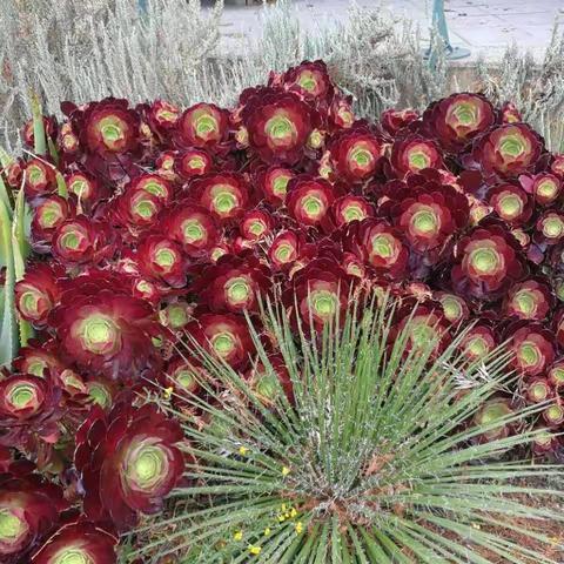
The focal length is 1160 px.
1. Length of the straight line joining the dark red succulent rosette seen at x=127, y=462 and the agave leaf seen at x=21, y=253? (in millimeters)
627
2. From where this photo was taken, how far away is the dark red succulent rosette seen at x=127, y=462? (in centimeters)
188.9
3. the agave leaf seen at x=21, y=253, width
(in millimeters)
33
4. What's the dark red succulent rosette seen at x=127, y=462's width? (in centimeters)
19.1
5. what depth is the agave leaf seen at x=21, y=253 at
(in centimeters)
233.2
